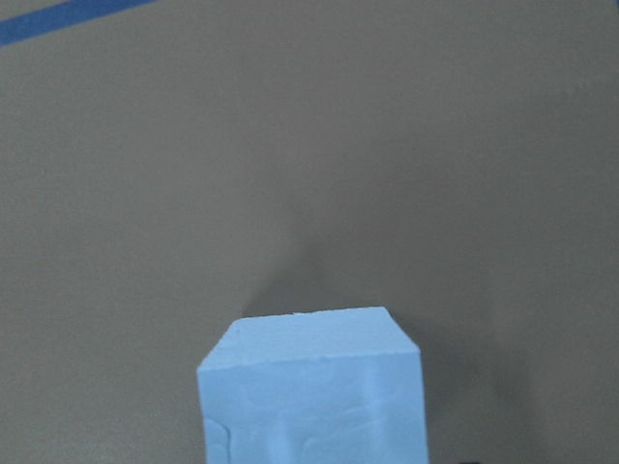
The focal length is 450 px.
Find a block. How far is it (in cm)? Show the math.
Position in the image: (314, 388)
Edge pixels: (197, 385), (423, 385)
Apparent size = 423 - 197 = 226 px
Actual size ≈ 6.0 cm
Distance from the camera = focal length × actual size / apparent size = 450 × 6.0 / 226 = 11.9 cm
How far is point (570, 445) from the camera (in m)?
0.178
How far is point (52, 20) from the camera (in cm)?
17.7
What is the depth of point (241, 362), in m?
0.122
